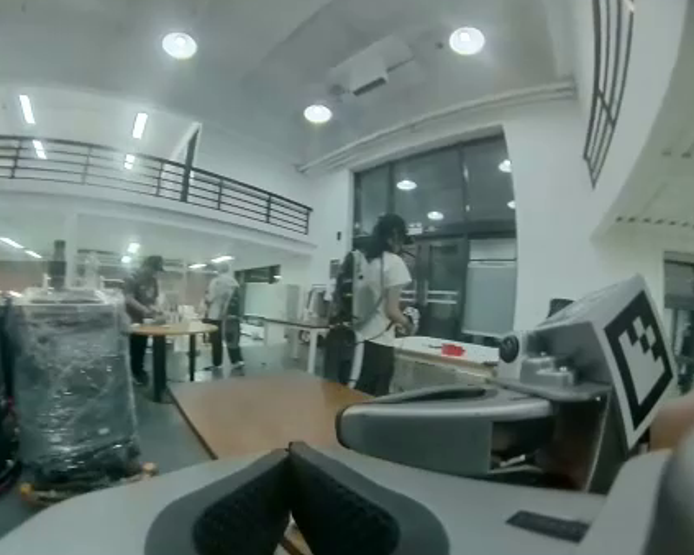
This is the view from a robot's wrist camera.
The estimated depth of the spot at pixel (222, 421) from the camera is 48.4 centimeters.
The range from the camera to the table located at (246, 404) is 61.6 centimeters.
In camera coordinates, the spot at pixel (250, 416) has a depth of 54.7 centimeters.
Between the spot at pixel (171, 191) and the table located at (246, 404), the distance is 550.1 centimeters.
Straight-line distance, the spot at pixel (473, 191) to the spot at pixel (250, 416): 563.5 centimeters.
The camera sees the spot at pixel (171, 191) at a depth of 437.5 centimeters.
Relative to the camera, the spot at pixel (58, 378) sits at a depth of 51.0 centimeters.
